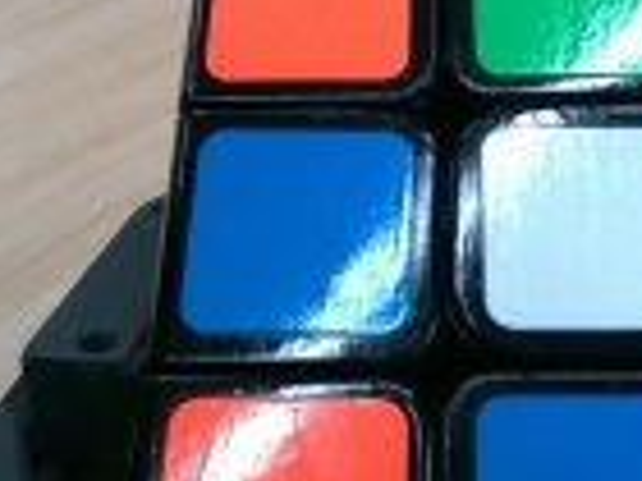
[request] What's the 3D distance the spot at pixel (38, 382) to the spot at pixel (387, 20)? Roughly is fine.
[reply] Around 0.04m.
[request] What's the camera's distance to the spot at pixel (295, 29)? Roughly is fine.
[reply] Around 0.08m.
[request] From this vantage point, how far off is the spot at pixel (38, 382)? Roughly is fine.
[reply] Around 0.08m.
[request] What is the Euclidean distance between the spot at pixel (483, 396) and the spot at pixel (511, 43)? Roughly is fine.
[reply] Around 0.03m.
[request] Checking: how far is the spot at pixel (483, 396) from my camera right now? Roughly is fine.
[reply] Around 0.07m.
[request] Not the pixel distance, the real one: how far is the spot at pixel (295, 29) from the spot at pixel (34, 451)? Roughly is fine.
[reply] Around 0.04m.
